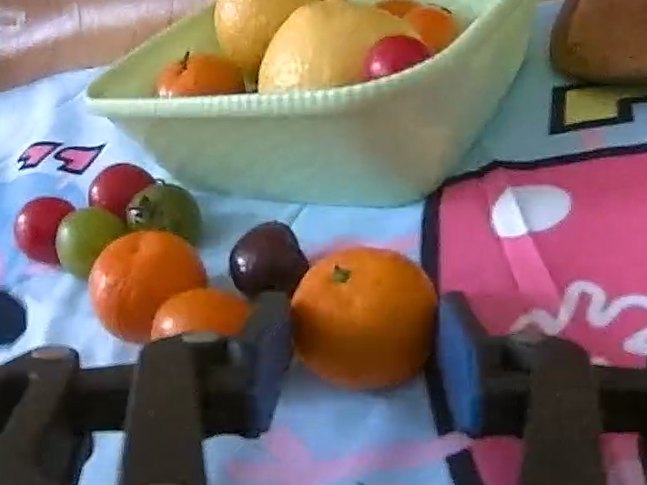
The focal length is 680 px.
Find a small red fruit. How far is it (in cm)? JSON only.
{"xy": [394, 55], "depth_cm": 20.4}
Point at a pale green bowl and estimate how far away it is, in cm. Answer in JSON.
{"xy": [384, 141], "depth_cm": 20.9}
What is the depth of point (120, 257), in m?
0.198
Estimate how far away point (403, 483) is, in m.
0.139
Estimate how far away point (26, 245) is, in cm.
25.3
